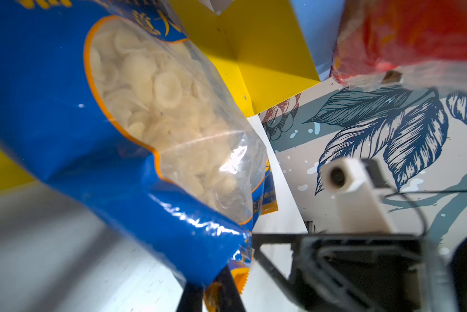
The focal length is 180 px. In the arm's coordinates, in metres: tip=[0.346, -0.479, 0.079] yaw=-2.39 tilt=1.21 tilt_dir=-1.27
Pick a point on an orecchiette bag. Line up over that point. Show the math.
Orecchiette bag: at (94, 92)
Going straight down, the gripper lands at: (140, 269)
Gap right in the picture ≈ -0.072 m
Gap up in the picture ≈ 0.050 m
Picture right, in the arm's axes = (cos(yaw), sin(yaw)) = (cos(-2.39), sin(-2.39)) = (-0.731, -0.683)
Picture up, in the arm's axes = (-sin(yaw), cos(yaw)) = (0.683, -0.731)
Move = gap right × picture right + gap up × picture up = -0.072 × (-0.731, -0.683) + 0.050 × (0.683, -0.731) = (0.087, 0.013) m
Goal = tip + move = (0.346, -0.479) + (0.087, 0.013) = (0.433, -0.466) m
Distance to move = √(0.087² + 0.013²) = 0.088 m
Lined up before the move (within 0.02 m)? 0.088 ≥ 0.02, so no
